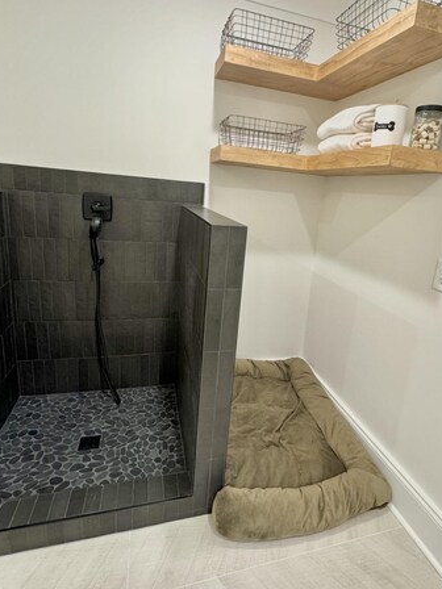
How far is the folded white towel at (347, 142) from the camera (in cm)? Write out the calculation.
Endpoints: (317, 146), (371, 139)
Real size ≈ 21.9 cm
Size in pixels = √((371 - 317)² + (146 - 139)²) = 54 px
Focal length ≈ 350 px
Depth = focal length · real size / size in pixels = 350 · 21.9 / 54 = 141.9 cm
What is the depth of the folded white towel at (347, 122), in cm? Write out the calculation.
Endpoints: (317, 137), (378, 104)
Real size ≈ 27.4 cm
Size in pixels = √((378 - 317)² + (137 - 104)²) = 69 px
Depth = focal length · real size / size in pixels = 350 · 27.4 / 69 = 139.0 cm
